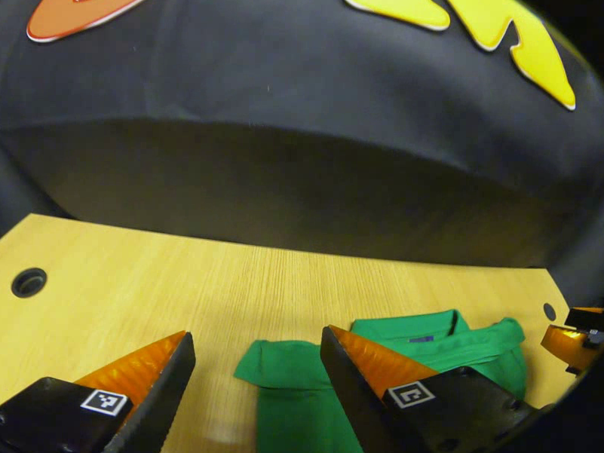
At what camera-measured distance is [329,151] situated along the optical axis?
202 millimetres

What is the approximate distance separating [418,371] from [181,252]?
28.0 cm

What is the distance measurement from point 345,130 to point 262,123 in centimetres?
7.0

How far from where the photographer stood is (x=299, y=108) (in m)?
0.174

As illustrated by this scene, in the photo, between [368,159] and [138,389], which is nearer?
[138,389]

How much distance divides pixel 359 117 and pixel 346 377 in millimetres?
204

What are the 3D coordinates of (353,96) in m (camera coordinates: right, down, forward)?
(0.044, -0.118, 0.166)

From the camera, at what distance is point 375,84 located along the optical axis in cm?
15.7

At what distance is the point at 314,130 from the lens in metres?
0.189

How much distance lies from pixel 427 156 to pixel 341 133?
3.41 inches

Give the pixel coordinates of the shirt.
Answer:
(310, 413)

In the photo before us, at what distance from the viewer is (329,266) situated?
0.988 ft

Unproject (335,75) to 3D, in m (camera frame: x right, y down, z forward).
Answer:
(0.030, -0.134, 0.154)

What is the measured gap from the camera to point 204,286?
0.247 m

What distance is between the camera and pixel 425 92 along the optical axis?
15.7cm

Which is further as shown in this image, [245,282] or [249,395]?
[245,282]

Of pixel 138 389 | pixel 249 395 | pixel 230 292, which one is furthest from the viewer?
pixel 230 292

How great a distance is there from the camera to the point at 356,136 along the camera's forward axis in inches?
7.56
